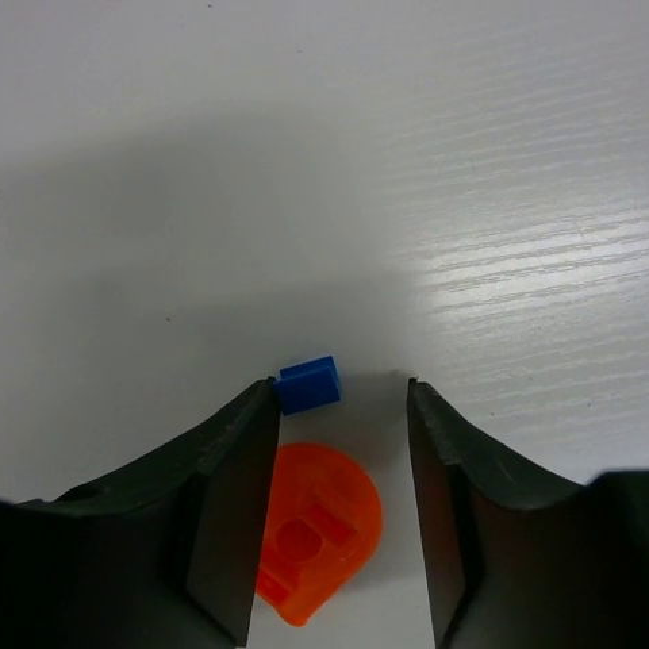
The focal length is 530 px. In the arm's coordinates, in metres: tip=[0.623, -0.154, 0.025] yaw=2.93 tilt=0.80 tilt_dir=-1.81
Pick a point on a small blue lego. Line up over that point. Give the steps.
Small blue lego: pixel (307, 386)
Where the gripper would land: (340, 391)
Gap right in the picture ≈ -0.009 m
Gap up in the picture ≈ 0.003 m
Picture right, in the arm's axes = (cos(yaw), sin(yaw)) = (cos(2.93), sin(2.93)) = (-0.978, 0.210)
Picture up, in the arm's axes = (-sin(yaw), cos(yaw)) = (-0.210, -0.978)
Move = gap right · picture right + gap up · picture up = -0.009 · (-0.978, 0.210) + 0.003 · (-0.210, -0.978) = (0.008, -0.005) m
New position = tip + move = (0.623, -0.154) + (0.008, -0.005) = (0.631, -0.159) m
Length of the move = √(0.008² + (-0.005)²) = 0.009 m
Lined up to begin with (within 0.02 m)? 0.009 < 0.02, so yes
